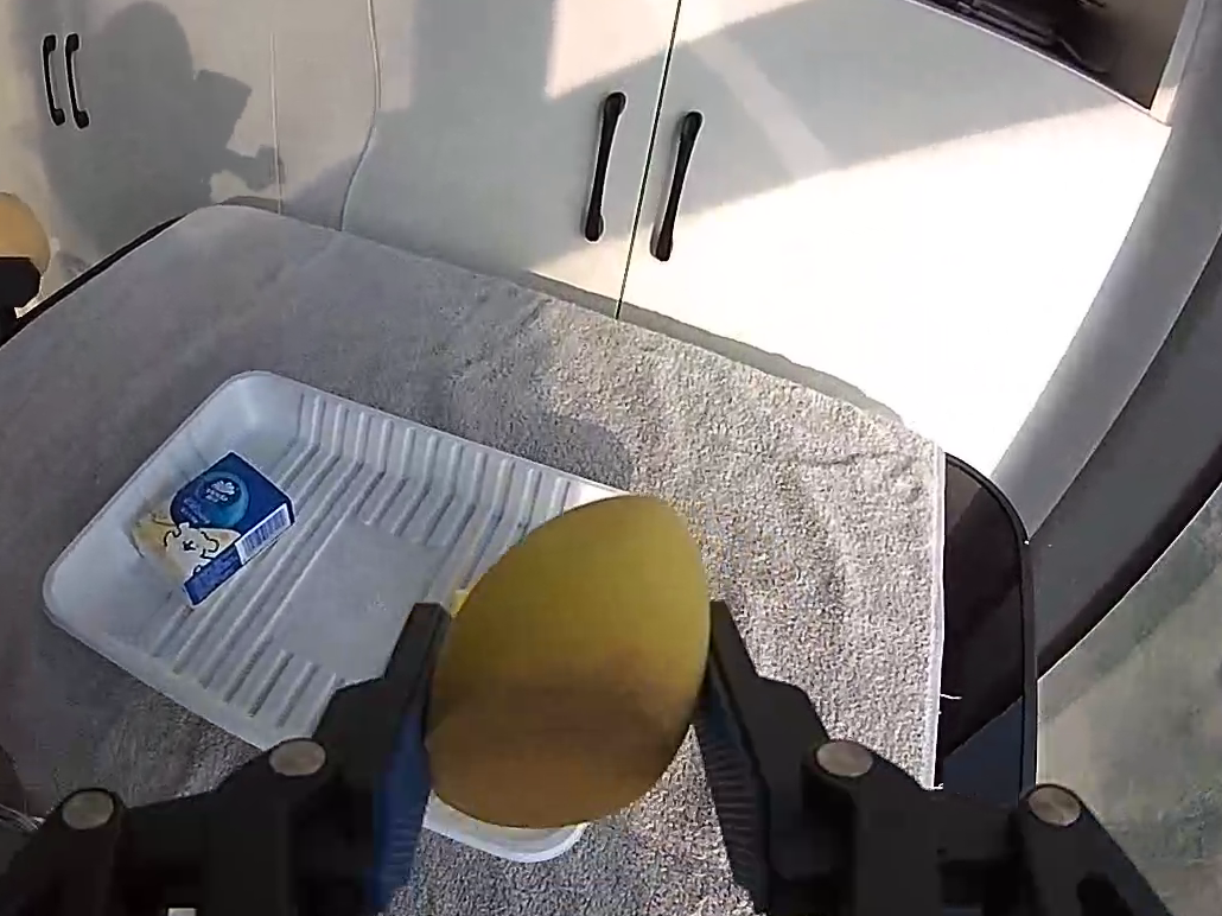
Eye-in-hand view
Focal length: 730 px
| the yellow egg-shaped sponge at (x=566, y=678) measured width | 4 cm |
